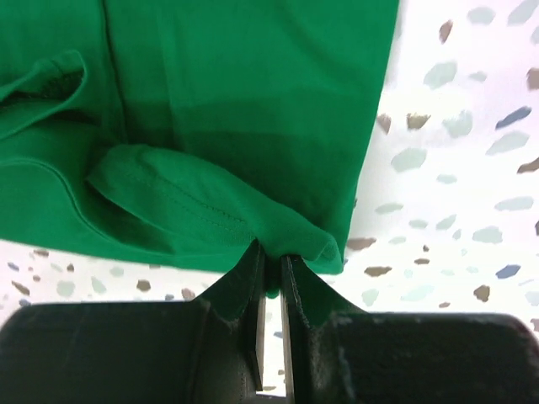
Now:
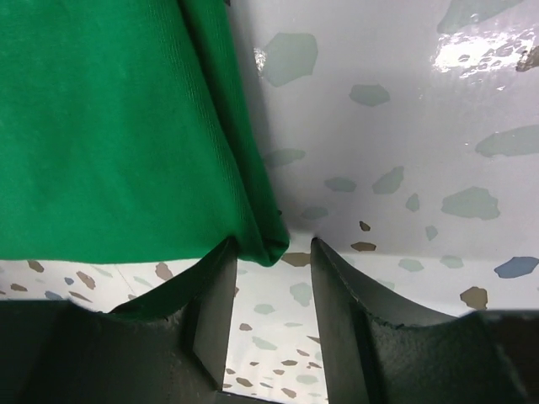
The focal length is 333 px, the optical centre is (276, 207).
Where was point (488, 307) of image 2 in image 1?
[488, 298]
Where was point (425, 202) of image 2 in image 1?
[464, 234]
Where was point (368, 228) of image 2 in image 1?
[427, 250]
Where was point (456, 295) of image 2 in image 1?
[472, 291]
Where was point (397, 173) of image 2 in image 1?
[451, 218]
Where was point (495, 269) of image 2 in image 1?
[496, 273]
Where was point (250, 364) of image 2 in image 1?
hidden
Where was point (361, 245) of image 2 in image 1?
[420, 260]
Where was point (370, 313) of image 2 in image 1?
on the gripper
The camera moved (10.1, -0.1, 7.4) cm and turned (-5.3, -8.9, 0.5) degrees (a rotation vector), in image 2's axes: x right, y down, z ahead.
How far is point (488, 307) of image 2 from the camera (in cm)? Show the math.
Match in image 1: (488, 298)
Lens distortion: small
Corrected for the turn = (488, 298) rotated by (5.3, 8.9, -0.5) degrees = (564, 272)
Disparity in x = 564 - 488 = 76 px
Pixels from centre = 564 - 276 = 288 px
Depth = (focal length * move right - pixels from centre * move ahead) / disparity = (333 * 10.1 - 288 * 7.4) / 76 = (3363.3 - 2131.2) / 76 = 1232.1 / 76 = 16.2 cm
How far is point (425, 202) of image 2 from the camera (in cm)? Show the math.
Match in image 1: (464, 234)
Lens distortion: small
Corrected for the turn = (464, 234) rotated by (5.3, 8.9, -0.5) degrees = (539, 202)
Disparity in x = 539 - 425 = 114 px
Pixels from centre = 539 - 276 = 263 px
Depth = (focal length * move right - pixels from centre * move ahead) / disparity = (333 * 10.1 - 263 * 7.4) / 114 = (3363.3 - 1946.2) / 114 = 1417.1 / 114 = 12.4 cm
